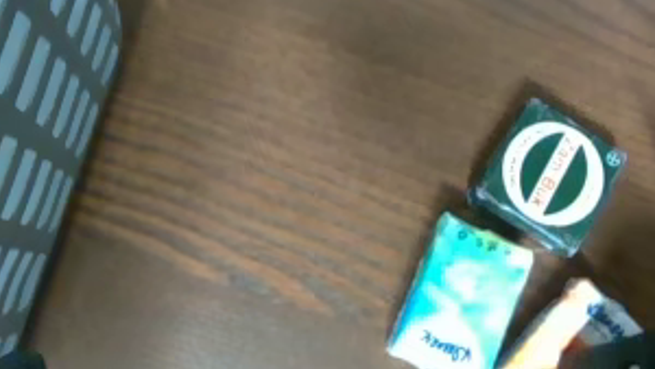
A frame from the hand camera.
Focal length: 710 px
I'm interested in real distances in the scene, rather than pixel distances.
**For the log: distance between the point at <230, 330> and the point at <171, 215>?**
Looks like 69 mm.

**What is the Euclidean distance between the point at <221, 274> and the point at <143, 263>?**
Somewhere around 41 mm.

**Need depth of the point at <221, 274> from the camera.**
384 mm from the camera.

